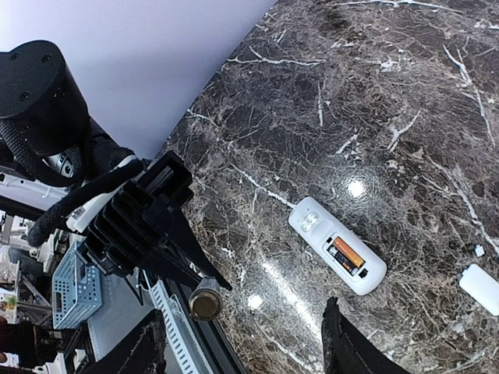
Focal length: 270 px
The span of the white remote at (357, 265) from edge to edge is 4 cm.
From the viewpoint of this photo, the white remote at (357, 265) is 26 cm away.
